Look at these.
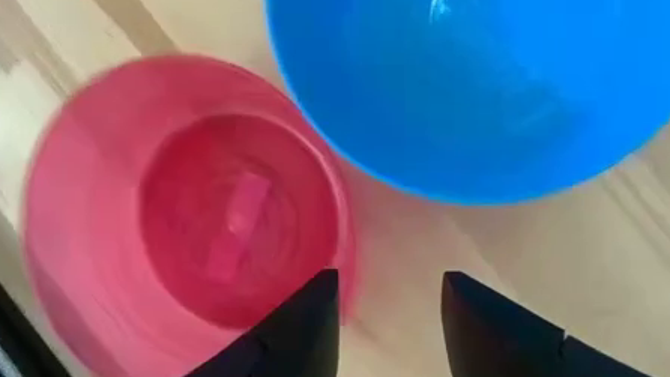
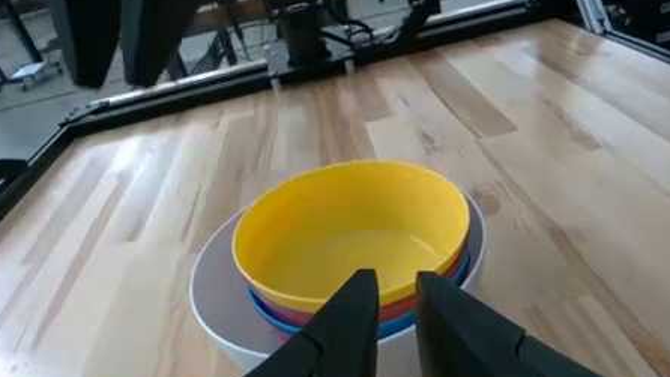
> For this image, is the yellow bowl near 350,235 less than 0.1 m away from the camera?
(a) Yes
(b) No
b
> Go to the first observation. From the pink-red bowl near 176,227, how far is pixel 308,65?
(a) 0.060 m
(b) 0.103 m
b
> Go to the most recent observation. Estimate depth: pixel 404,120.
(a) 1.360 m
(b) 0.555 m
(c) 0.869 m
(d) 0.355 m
b
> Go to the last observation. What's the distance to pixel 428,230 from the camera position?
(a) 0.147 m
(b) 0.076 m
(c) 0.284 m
c
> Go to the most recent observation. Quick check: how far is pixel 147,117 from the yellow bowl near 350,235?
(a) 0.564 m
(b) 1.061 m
a
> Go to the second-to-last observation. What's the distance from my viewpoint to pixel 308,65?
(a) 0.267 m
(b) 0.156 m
b
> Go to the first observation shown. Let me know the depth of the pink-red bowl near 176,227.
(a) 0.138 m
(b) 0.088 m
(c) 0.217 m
c
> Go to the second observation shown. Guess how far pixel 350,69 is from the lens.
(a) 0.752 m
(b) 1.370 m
a
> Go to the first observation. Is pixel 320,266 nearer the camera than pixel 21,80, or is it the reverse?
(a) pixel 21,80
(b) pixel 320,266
b
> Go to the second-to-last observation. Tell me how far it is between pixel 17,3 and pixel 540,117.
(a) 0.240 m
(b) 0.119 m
a
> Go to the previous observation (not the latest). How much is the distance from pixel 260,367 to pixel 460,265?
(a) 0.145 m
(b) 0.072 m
a
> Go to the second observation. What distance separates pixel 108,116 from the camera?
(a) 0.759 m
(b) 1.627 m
a
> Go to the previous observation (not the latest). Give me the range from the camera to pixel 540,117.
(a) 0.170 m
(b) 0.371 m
a
